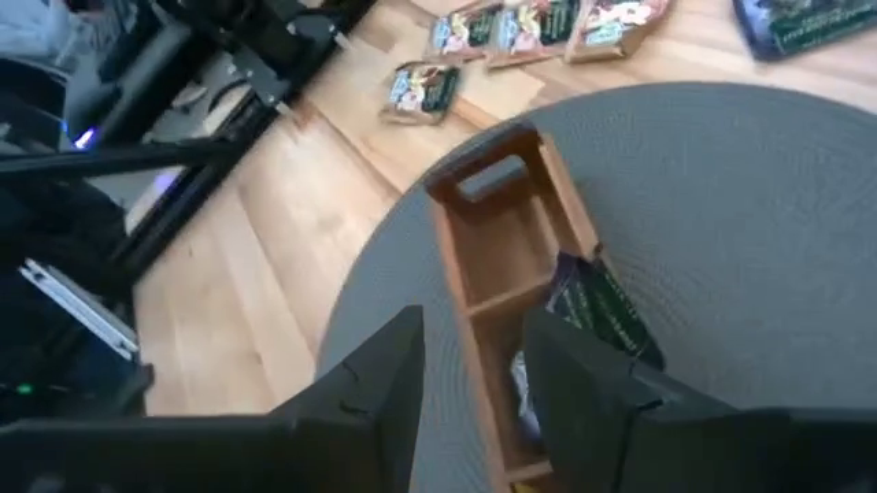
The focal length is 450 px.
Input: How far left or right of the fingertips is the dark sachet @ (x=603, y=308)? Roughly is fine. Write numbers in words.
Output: right by fifty-seven millimetres
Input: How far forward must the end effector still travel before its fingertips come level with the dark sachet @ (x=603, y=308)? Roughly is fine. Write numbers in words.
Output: sixty-two millimetres
